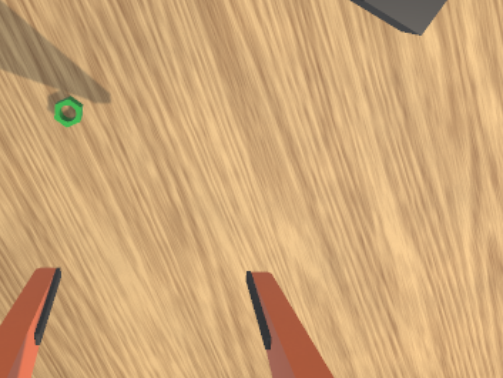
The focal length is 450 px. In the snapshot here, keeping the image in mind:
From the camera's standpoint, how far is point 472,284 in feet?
0.990

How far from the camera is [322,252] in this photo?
0.274 meters

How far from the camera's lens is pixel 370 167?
0.257 metres

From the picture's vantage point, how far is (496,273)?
0.301 m

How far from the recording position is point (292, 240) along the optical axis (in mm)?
267

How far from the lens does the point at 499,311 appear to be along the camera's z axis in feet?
1.029

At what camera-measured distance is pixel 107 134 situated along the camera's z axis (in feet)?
0.721

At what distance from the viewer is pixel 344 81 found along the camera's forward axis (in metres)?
0.233
